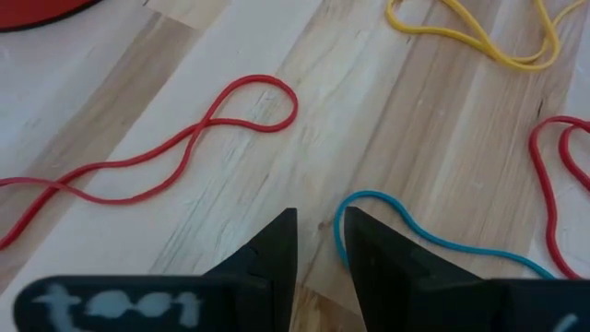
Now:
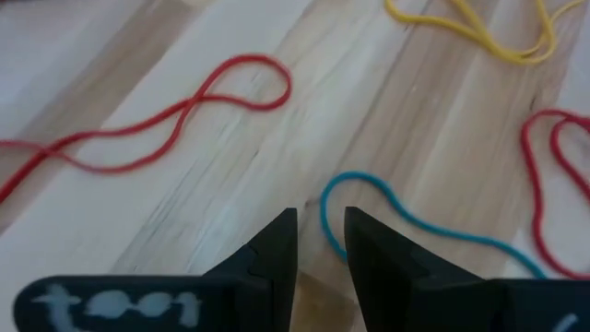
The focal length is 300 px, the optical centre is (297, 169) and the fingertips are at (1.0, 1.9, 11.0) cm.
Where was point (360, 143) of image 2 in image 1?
[370, 161]
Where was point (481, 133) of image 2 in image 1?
[490, 143]
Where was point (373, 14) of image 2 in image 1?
[375, 27]
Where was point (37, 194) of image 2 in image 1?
[50, 229]
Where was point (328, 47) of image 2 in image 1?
[331, 64]
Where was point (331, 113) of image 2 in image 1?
[339, 132]
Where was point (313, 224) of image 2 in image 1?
[328, 246]
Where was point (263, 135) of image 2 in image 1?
[272, 158]
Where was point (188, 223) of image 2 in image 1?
[204, 250]
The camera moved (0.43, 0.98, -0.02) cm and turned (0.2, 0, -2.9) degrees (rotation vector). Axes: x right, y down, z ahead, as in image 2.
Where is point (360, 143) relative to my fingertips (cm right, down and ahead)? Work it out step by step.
Match in image 1: (370, 161)
Lens distortion: small
Corrected for the turn = (370, 161) rotated by (-0.2, 0, 2.9) degrees = (370, 166)
Disparity in y = 166 − 143 = 23 px
Pixels from centre = 166 − 169 = -3 px
Depth = (focal length × move down − pixels from centre × move ahead) ÷ disparity = (300 × 0.98 − (-3) × (-0.02)) ÷ 23 = (294 − 0.06) ÷ 23 = 293.94 ÷ 23 = 12.8 cm
Right of the camera = (x − centre x) × depth ÷ focal length = (360 − 297) × 12.8 ÷ 300 = 2.7 cm
Down from the camera = (y − centre y) × depth ÷ focal length = (143 − 169) × 12.8 ÷ 300 = -1.1 cm
Offset = (right, down, depth) − fingertips = (2.7, -1.1, 12.8) − (1.0, 1.9, 11.0) = (1.7, -3.0, 1.8) cm
Between the fingers? no
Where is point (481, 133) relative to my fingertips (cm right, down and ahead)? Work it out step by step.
Match in image 1: (490, 143)
Lens distortion: small
Corrected for the turn = (490, 143) rotated by (-0.2, 0, 2.9) degrees = (491, 154)
Disparity in y = 154 − 133 = 21 px
Pixels from centre = 154 − 169 = -15 px
Depth = (focal length × move down − pixels from centre × move ahead) ÷ disparity = (300 × 0.98 − (-15) × (-0.02)) ÷ 21 = (294 − 0.3) ÷ 21 = 293.7 ÷ 21 = 14.0 cm
Right of the camera = (x − centre x) × depth ÷ focal length = (481 − 297) × 14.0 ÷ 300 = 8.6 cm
Down from the camera = (y − centre y) × depth ÷ focal length = (133 − 169) × 14.0 ÷ 300 = -1.7 cm
Offset = (right, down, depth) − fingertips = (8.6, -1.7, 14.0) − (1.0, 1.9, 11.0) = (7.6, -3.6, 3.0) cm
Between the fingers? no
